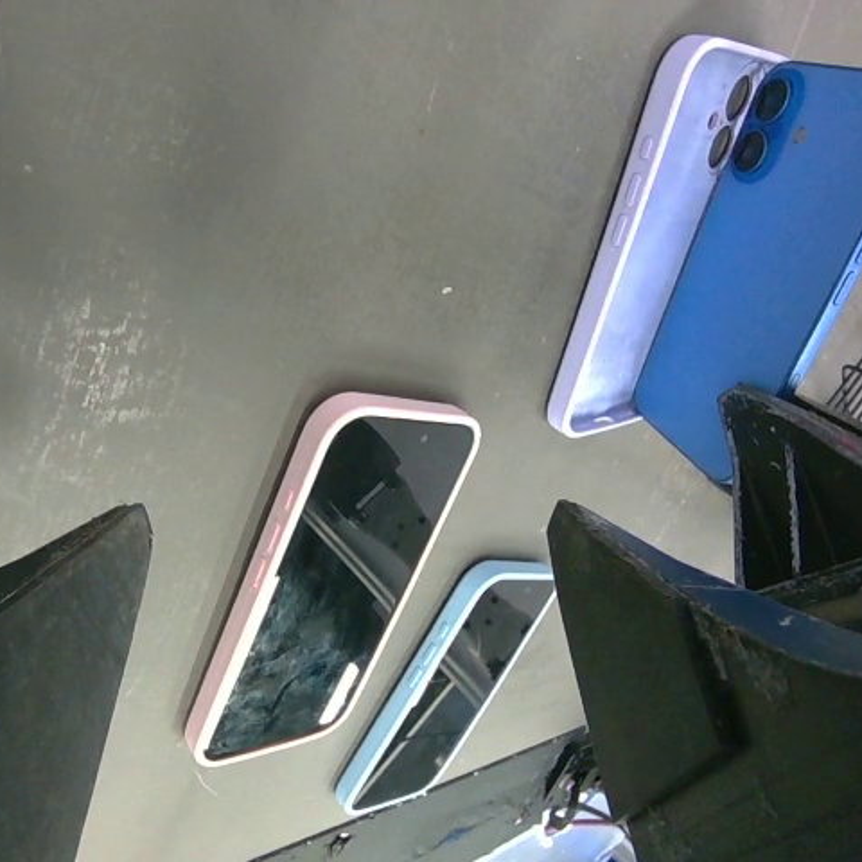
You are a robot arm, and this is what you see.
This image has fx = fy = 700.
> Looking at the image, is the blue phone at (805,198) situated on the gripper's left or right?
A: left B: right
B
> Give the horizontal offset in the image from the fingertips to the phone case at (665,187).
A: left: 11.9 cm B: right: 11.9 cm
B
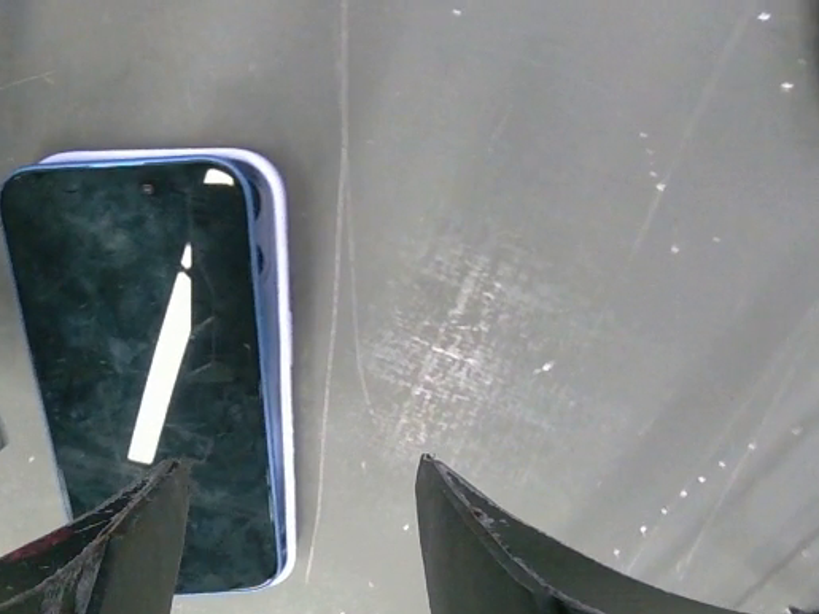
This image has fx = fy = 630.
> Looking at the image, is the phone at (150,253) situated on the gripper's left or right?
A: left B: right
A
